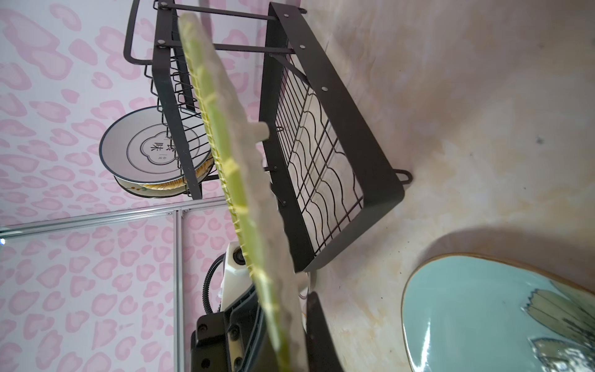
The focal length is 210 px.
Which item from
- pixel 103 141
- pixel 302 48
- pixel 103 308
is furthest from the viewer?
pixel 103 308

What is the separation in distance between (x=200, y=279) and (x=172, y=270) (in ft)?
0.380

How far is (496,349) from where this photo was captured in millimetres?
161

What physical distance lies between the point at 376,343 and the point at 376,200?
0.249m

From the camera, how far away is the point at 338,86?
0.268 meters

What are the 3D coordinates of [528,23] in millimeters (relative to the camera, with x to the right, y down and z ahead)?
(145, -96, 130)

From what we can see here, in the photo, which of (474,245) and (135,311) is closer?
(474,245)

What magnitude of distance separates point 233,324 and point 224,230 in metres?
0.805

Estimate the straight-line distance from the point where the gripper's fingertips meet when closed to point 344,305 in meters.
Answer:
0.355

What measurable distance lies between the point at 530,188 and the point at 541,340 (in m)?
0.094

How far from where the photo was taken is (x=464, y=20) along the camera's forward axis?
0.161 m

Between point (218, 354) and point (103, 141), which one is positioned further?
point (103, 141)

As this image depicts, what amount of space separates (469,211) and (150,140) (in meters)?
0.527

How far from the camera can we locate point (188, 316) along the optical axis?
75.3cm

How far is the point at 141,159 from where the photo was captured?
1.335ft

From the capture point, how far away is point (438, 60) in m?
0.183

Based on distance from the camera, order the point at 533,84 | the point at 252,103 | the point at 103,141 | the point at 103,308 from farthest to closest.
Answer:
the point at 103,308
the point at 252,103
the point at 103,141
the point at 533,84

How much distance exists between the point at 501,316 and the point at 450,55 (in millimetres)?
196

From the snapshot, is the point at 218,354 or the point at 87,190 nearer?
the point at 218,354

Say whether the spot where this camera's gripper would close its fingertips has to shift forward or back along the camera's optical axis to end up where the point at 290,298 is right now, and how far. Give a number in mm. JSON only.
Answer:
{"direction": "back", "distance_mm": 31}

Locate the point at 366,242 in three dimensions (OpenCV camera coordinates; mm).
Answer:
(105, 78, 311)

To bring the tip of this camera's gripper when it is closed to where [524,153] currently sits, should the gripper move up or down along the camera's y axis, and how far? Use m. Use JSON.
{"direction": "up", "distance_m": 0.071}

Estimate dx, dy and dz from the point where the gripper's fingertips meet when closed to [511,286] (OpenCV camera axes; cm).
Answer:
(14.9, 1.3, 4.8)

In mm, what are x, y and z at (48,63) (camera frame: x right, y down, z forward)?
(-507, -237, 427)

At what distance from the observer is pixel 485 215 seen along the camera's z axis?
16.4cm

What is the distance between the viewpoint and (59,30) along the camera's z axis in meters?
0.392

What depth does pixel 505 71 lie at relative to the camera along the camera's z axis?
142mm
